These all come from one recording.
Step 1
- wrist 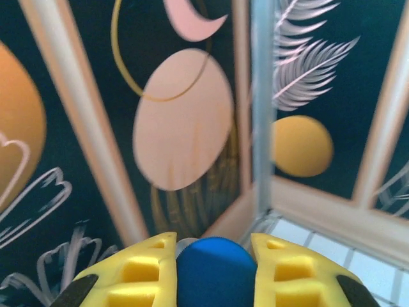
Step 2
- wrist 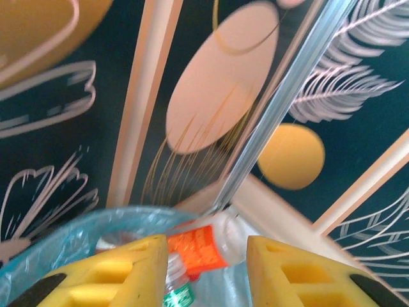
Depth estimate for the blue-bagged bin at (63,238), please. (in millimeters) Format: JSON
{"value_mm": 250}

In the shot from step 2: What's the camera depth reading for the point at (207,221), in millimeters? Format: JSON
{"value_mm": 273}

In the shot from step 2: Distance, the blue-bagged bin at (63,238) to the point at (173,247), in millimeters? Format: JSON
{"value_mm": 110}

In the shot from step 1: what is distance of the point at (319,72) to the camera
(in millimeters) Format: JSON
{"value_mm": 530}

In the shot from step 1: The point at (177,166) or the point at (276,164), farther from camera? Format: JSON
{"value": "point at (276,164)"}

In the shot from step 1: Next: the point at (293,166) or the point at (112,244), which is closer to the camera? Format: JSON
{"value": "point at (112,244)"}

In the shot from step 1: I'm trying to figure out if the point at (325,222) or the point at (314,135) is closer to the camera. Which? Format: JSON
{"value": "point at (314,135)"}

